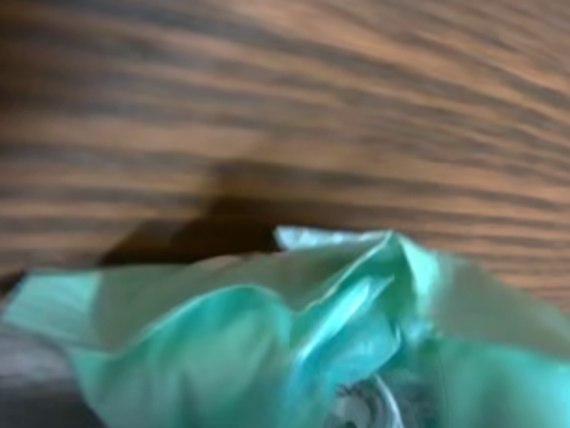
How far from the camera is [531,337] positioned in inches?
2.84

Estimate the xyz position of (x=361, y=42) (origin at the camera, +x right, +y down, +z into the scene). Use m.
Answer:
(0.010, -0.022, 0.080)

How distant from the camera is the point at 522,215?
113 mm

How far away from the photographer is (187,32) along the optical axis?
0.070m

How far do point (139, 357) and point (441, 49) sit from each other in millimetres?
58

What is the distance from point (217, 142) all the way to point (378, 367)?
0.114 feet

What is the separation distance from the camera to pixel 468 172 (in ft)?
0.331

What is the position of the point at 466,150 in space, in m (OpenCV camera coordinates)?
(0.030, -0.011, 0.098)

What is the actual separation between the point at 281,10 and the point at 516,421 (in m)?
0.055

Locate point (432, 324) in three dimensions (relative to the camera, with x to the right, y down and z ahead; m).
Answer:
(0.019, 0.014, 0.075)

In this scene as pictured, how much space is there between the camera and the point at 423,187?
0.319 ft

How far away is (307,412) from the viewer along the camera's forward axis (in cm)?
7.2

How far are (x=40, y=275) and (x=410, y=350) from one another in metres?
0.045

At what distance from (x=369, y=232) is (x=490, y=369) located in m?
0.033

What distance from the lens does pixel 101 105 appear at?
0.069m

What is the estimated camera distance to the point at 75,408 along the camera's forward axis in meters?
0.085

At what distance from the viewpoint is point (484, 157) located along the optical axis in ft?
0.332

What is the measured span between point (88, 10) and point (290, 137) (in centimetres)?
2.8
